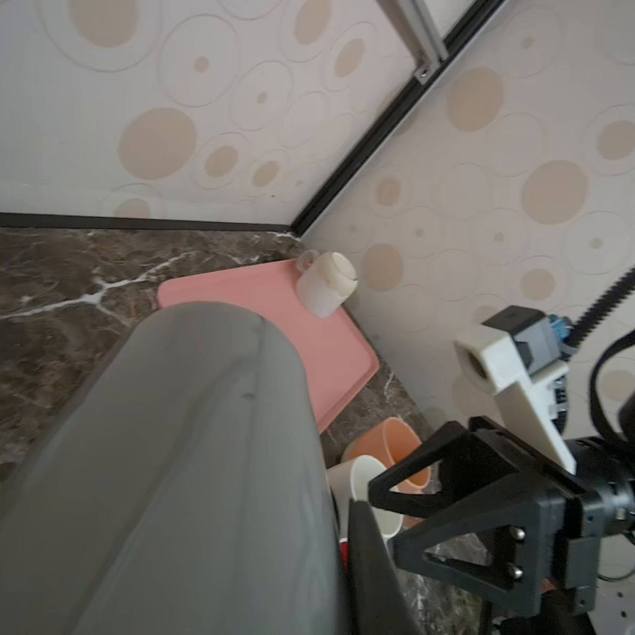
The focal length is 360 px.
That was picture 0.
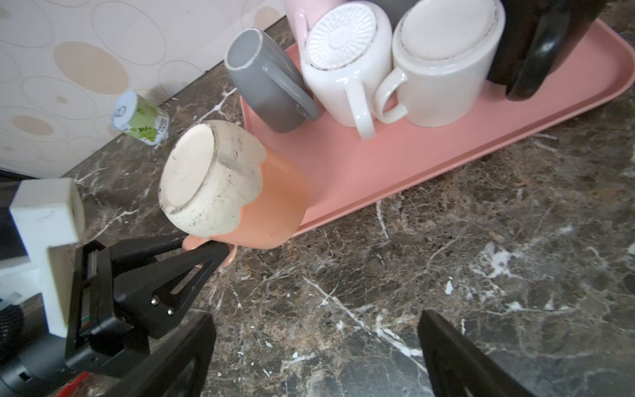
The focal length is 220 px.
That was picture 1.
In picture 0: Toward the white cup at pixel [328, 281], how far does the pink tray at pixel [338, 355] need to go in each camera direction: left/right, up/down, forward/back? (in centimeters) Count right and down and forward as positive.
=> [-1.9, -12.6, -1.6]
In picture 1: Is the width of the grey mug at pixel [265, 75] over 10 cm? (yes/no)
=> No.
